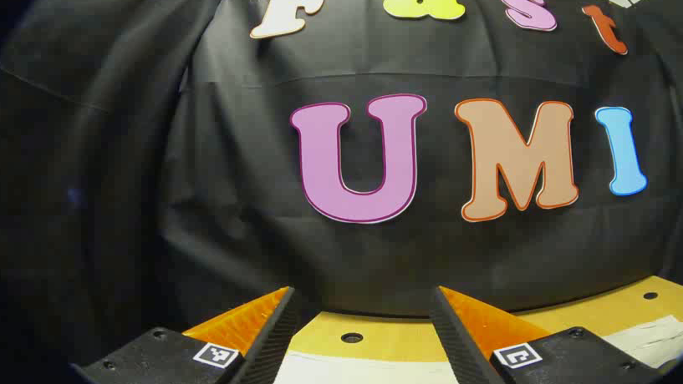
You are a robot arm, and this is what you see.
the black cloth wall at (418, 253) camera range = 24.1 inches
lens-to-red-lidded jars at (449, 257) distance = Red-lidded jars not found
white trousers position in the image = Not in view
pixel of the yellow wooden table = (385, 339)
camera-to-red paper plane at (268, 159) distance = Not found
